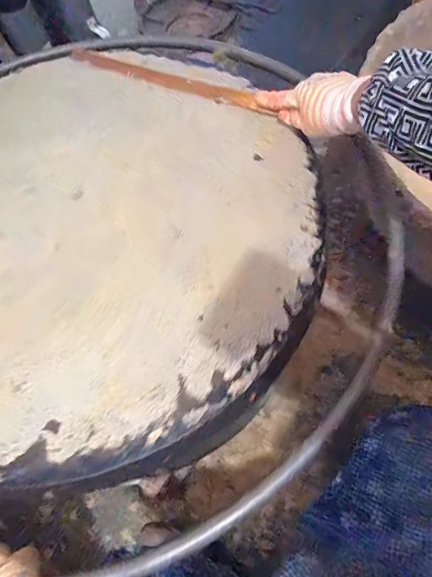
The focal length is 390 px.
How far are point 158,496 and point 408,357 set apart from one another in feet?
2.088

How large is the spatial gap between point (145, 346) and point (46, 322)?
11.8 centimetres

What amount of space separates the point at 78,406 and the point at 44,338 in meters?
0.090

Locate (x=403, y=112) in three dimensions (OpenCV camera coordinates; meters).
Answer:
(0.179, -0.168, 0.371)

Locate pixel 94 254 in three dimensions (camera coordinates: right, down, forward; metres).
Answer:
(-0.145, -0.041, 0.463)

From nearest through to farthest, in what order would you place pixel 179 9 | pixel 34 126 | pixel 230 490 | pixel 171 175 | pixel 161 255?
pixel 161 255, pixel 171 175, pixel 34 126, pixel 230 490, pixel 179 9

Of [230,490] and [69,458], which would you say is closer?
[69,458]

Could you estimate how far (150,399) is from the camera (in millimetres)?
377

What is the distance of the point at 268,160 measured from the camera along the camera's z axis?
20.15 inches

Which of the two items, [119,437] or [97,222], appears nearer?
[119,437]

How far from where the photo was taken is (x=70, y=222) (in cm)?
48.4

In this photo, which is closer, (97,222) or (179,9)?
(97,222)

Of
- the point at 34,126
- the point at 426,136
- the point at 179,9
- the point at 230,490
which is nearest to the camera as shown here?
the point at 426,136

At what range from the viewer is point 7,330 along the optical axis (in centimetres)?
42.4

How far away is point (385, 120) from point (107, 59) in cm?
48.2

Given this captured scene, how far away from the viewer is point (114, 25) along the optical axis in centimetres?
129.2

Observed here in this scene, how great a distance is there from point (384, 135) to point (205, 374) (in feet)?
0.990

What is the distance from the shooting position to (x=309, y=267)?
0.429 metres

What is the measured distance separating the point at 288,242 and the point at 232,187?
0.361ft

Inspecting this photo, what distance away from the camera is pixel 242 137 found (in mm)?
535

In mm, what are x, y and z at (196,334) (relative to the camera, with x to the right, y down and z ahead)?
(-20, 48, 402)

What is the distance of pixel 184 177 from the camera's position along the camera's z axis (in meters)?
0.515

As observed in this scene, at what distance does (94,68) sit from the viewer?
0.631 metres
